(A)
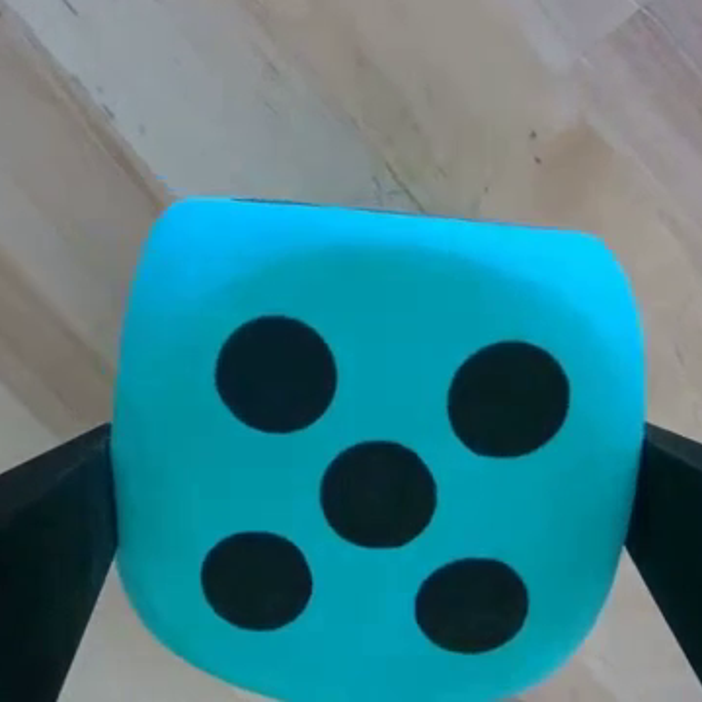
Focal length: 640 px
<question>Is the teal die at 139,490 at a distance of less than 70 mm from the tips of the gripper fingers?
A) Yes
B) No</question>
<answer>A)</answer>
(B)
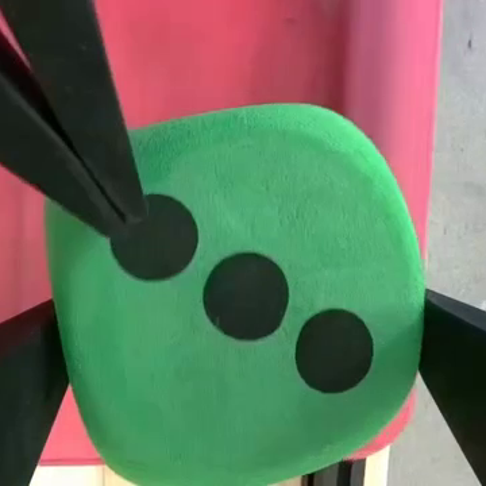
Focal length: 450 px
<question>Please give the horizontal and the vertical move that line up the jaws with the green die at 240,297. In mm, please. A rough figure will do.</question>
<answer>left: 5 mm, up: 14 mm</answer>
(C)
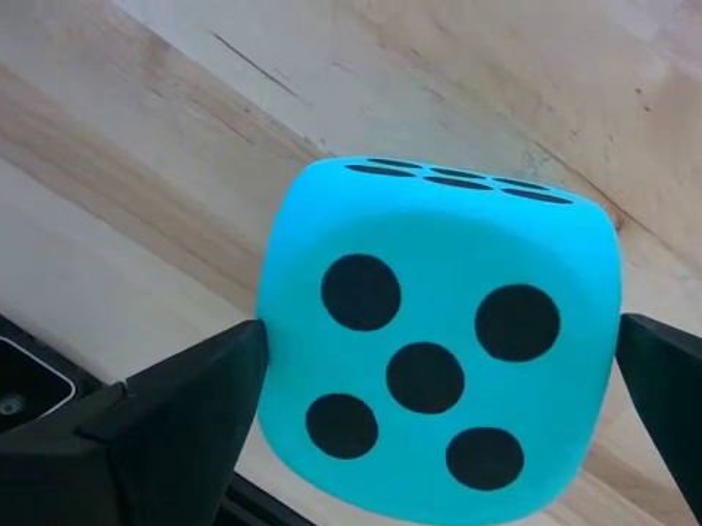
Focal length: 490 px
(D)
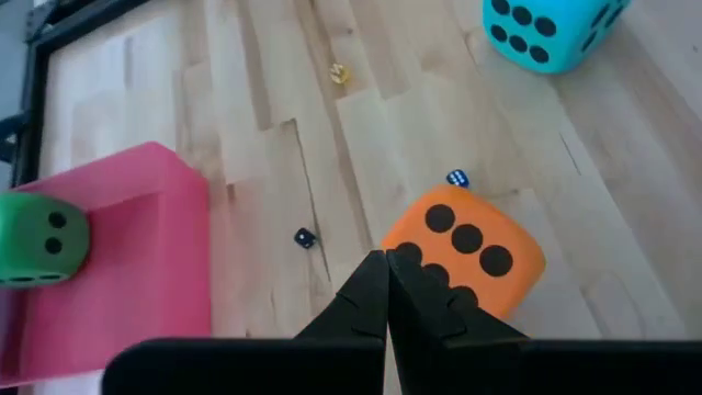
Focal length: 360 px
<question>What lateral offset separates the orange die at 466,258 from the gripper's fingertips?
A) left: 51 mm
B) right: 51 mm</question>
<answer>B)</answer>
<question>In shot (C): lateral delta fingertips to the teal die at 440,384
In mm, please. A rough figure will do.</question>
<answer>left: 3 mm</answer>
